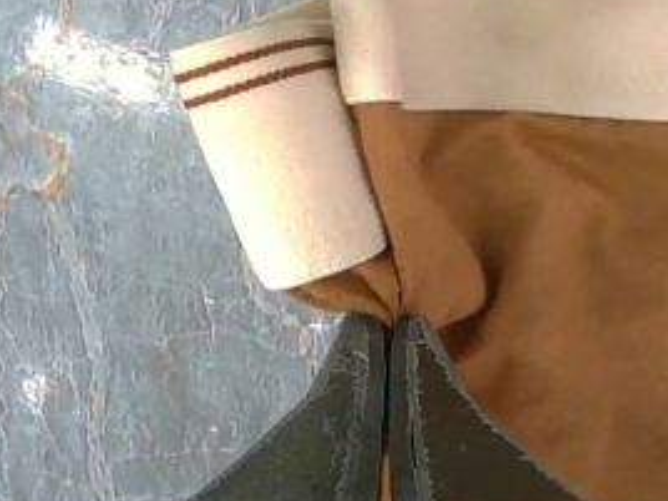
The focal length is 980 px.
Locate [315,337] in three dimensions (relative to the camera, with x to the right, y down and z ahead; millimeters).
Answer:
(-3, 17, 196)

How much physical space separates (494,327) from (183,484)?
82mm

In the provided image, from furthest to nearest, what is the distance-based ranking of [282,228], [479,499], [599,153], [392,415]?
[599,153]
[282,228]
[392,415]
[479,499]

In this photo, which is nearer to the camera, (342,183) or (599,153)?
(342,183)

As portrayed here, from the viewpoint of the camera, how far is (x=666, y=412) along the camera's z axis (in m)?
0.167

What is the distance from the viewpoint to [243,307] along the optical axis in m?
0.198

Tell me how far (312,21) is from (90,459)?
0.121 m

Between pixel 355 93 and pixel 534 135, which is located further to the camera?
pixel 534 135

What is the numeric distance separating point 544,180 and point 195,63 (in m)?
0.063

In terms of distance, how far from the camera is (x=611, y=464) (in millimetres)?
171

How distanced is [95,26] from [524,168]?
8.9 centimetres

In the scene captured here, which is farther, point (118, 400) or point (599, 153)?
point (118, 400)

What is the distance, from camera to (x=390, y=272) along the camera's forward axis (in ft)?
0.458

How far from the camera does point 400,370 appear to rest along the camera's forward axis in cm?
12.2

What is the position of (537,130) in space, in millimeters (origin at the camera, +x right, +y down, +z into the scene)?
(34, -20, 162)

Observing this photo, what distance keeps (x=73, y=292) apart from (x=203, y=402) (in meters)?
0.035

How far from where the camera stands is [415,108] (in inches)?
6.44

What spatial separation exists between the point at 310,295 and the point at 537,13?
62mm

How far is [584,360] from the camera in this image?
0.551ft

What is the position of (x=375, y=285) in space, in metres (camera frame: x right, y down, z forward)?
(0.006, 0.005, 0.139)

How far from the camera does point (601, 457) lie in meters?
0.171

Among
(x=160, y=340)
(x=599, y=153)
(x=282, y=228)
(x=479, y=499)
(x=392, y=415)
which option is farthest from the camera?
(x=160, y=340)

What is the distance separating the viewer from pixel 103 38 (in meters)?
0.192
